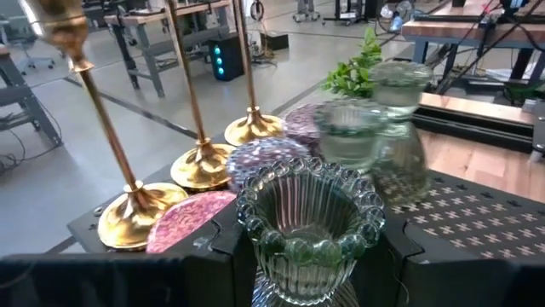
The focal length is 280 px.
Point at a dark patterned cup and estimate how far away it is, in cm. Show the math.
Pixel: (309, 209)
Edge pixels: (276, 162), (348, 277)
Size in the image = sqrt((348 - 276)^2 + (277 - 162)^2) = 136 px
True size: about 4.3 cm
Depth = focal length * true size / size in the image = 280 * 4.3 / 136 = 8.9 cm
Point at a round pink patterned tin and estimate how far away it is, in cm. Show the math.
Pixel: (188, 216)
Edge pixels: (147, 243), (225, 191)
Size in the image = sqrt((225 - 147)^2 + (243 - 191)^2) = 94 px
True size: about 5.1 cm
Depth = focal length * true size / size in the image = 280 * 5.1 / 94 = 15.2 cm
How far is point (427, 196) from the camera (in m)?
0.21
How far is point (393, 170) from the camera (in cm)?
19.3
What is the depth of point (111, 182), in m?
1.78
